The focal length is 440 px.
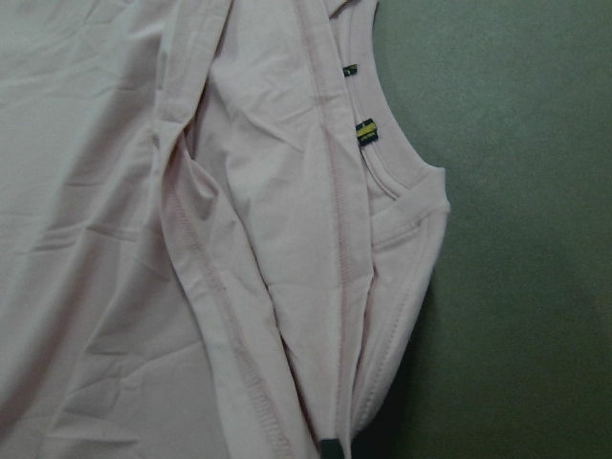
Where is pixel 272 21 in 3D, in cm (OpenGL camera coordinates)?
(-2.3, 13.8, -29.5)

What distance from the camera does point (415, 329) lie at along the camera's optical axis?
0.224 metres

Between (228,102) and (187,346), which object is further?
(228,102)

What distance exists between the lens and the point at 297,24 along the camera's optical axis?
288mm

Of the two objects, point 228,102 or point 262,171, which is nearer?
point 262,171

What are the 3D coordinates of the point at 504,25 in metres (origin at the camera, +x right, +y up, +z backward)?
(0.117, 0.121, -0.262)

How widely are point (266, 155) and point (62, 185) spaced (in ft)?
0.518

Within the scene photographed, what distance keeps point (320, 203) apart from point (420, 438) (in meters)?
0.125

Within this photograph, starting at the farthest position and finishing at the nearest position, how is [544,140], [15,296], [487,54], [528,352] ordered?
[15,296]
[487,54]
[544,140]
[528,352]

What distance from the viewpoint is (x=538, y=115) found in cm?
24.2

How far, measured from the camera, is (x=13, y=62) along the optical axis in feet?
1.184

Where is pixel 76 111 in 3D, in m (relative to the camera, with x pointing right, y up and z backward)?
(-0.170, 0.086, -0.327)

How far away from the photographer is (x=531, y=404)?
0.202 meters

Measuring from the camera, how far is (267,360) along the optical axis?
8.09 inches

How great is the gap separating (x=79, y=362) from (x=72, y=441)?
0.142ft

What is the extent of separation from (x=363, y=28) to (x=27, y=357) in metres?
0.298

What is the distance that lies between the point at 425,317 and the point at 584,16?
0.196 metres

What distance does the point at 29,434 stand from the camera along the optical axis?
0.853 feet

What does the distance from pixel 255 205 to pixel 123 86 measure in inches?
6.37

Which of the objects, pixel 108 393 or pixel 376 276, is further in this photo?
pixel 108 393

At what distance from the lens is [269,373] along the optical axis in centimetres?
20.2

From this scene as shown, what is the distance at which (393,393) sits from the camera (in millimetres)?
218

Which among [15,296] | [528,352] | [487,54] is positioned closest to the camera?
[528,352]
